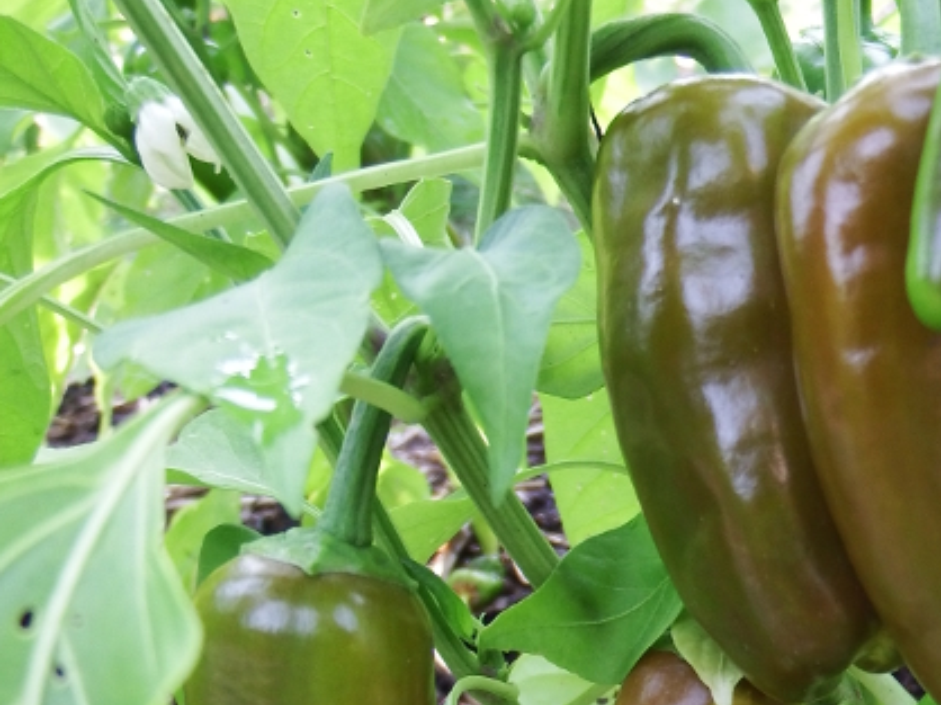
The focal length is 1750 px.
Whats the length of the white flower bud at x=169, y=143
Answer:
1.9 centimetres
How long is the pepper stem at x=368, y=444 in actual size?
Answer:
4.3 centimetres
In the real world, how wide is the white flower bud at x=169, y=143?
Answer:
1.3 centimetres
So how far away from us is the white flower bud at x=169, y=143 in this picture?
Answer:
35.0 centimetres
